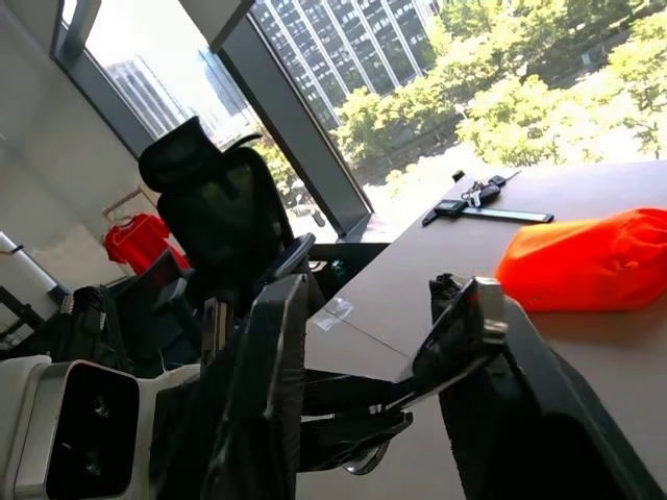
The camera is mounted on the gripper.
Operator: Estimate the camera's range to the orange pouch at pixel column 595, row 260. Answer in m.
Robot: 0.371
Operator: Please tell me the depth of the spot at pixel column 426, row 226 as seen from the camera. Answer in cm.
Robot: 73.7
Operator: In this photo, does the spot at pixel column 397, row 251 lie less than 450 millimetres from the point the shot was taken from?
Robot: No
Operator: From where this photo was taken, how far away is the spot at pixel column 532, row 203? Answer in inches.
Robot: 23.8
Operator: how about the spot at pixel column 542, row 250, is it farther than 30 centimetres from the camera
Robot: Yes
